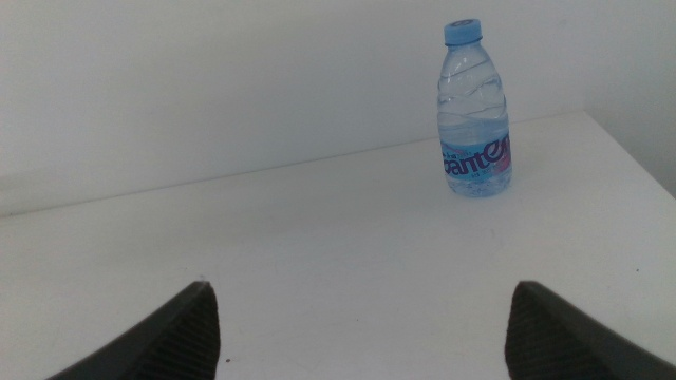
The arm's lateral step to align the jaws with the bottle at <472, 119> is 115mm to the right.
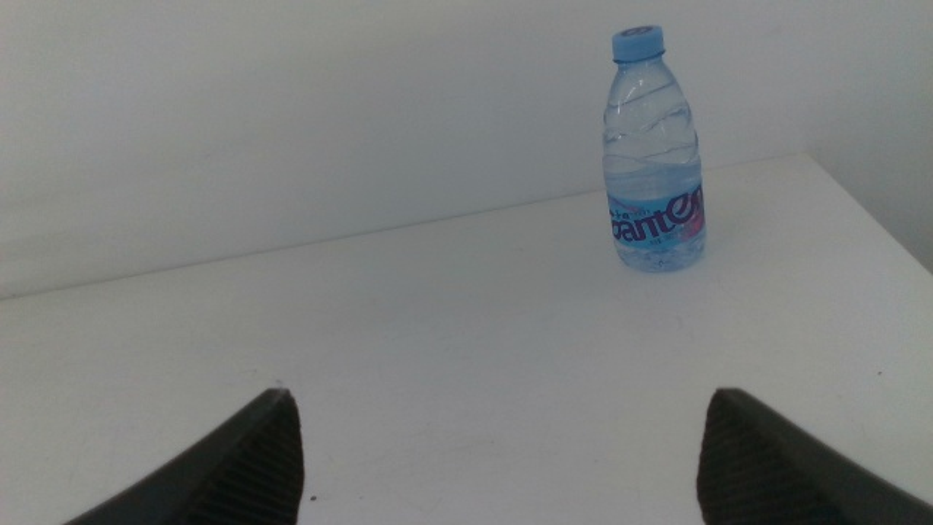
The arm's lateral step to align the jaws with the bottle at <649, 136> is 112mm to the right.
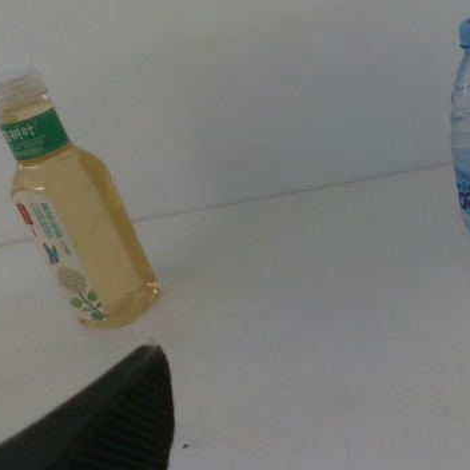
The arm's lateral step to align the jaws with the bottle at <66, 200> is 193mm to the left.
